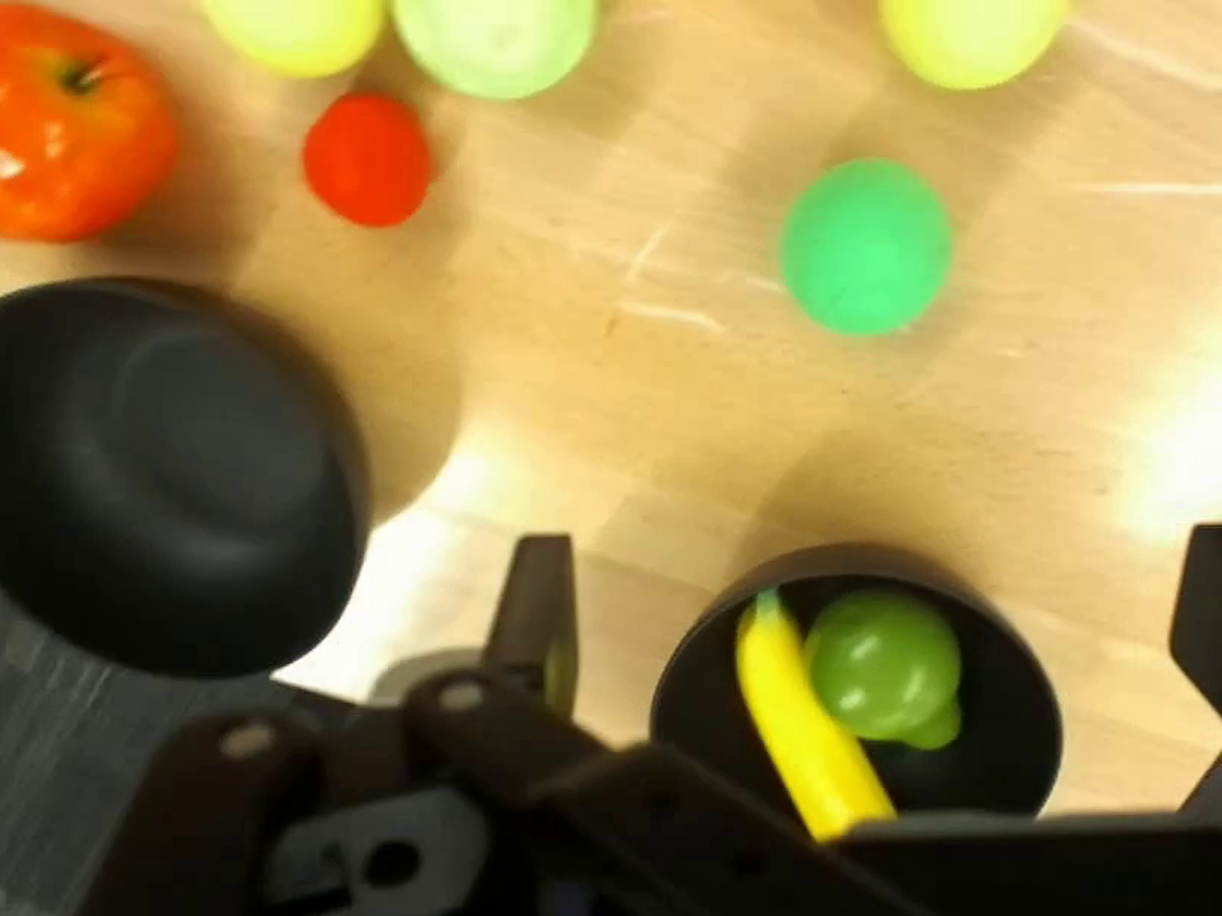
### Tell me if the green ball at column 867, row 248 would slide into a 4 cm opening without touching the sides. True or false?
False

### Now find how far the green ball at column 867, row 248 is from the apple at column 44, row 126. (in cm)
It's about 28.3 cm.

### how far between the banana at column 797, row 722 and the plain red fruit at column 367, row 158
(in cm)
Around 27.2 cm, point to point.

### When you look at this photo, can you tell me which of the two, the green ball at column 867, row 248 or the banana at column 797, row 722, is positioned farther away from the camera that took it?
The banana, it's more distant.

